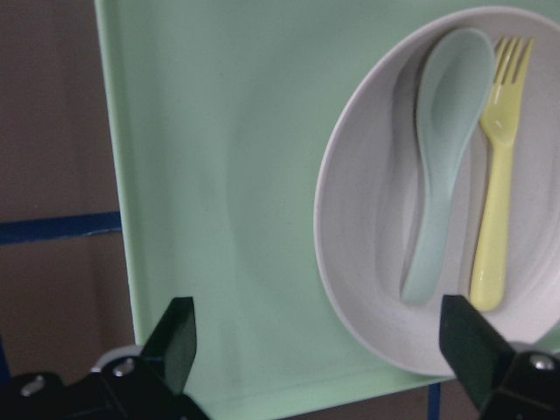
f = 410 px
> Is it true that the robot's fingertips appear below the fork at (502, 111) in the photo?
yes
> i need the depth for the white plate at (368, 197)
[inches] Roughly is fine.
approx. 9 in
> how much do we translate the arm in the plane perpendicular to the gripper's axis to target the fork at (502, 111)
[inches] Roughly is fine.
4 in to the right, 3 in up
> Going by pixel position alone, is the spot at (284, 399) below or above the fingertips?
below
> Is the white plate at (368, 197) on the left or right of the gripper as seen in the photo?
right
